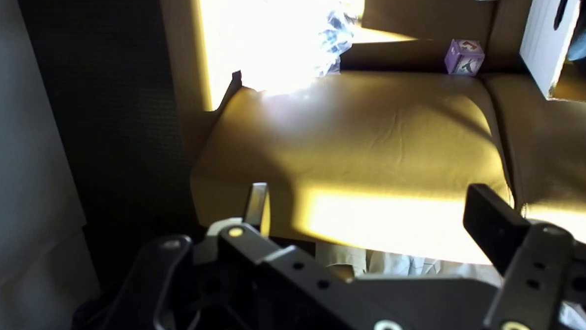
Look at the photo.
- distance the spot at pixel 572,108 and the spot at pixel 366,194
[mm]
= 422
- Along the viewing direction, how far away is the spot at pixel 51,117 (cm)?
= 190.1
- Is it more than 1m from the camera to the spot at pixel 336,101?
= No.
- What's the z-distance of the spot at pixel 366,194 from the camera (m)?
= 0.612
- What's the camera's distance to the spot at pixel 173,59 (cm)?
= 76.6
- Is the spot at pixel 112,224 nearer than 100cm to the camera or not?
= No.
